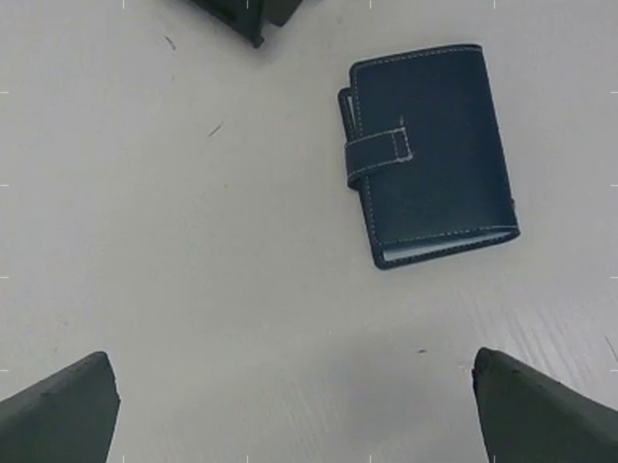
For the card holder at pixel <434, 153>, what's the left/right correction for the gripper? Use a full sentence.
Seen from the wrist camera, the card holder at pixel <434, 153> is offset from the fingertips by 0.069m to the right.
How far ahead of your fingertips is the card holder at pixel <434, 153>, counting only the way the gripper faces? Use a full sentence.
To be level with the card holder at pixel <434, 153>, the gripper must still advance 0.172m.
